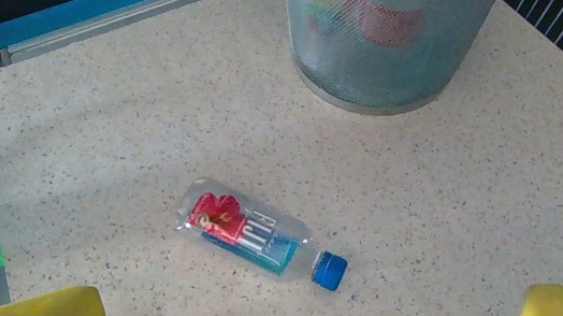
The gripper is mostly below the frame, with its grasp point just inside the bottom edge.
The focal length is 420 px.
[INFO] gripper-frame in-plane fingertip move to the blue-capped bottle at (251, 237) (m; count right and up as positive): -0.048, -0.156
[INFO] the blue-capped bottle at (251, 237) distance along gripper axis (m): 0.225
